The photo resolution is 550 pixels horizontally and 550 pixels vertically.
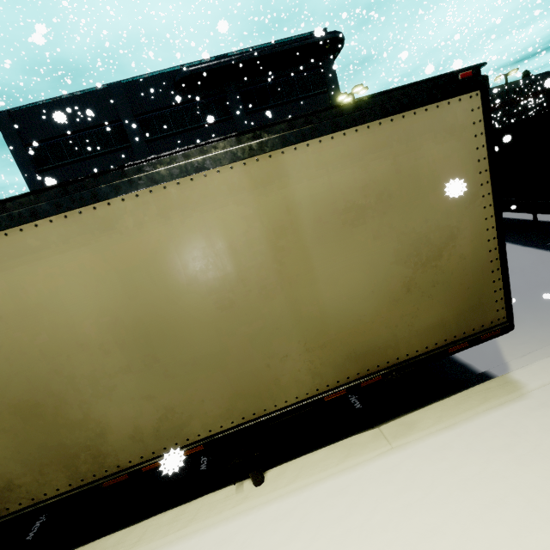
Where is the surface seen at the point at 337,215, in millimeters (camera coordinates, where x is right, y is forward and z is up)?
(601, 2654, 576)

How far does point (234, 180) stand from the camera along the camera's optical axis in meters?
2.45

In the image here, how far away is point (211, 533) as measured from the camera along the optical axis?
117 inches

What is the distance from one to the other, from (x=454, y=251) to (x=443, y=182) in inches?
28.7

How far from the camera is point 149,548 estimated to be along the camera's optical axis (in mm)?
2994

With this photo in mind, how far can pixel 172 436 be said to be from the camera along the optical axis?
9.22ft

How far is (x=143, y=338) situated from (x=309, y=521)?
2.49 meters

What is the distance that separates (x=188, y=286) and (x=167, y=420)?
1404 mm

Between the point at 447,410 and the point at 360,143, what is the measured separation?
3388 mm

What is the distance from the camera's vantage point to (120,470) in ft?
9.12

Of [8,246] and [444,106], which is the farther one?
[444,106]

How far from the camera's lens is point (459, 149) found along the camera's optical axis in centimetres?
273

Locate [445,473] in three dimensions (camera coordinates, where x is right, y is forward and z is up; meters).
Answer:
(1.76, 2.84, -2.05)

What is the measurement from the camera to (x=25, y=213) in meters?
2.23

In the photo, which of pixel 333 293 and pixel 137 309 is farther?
pixel 333 293

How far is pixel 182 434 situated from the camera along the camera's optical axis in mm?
2822

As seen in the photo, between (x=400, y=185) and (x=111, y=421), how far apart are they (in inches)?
144

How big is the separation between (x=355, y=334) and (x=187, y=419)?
1.94m

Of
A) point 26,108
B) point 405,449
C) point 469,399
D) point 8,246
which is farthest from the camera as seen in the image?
point 26,108

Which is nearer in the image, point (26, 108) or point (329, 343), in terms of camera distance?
point (329, 343)

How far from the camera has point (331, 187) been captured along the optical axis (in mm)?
2598

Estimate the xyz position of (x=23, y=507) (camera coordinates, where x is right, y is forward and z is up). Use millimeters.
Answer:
(-2462, 2693, -2277)

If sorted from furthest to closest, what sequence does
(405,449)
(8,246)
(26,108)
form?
(26,108)
(405,449)
(8,246)
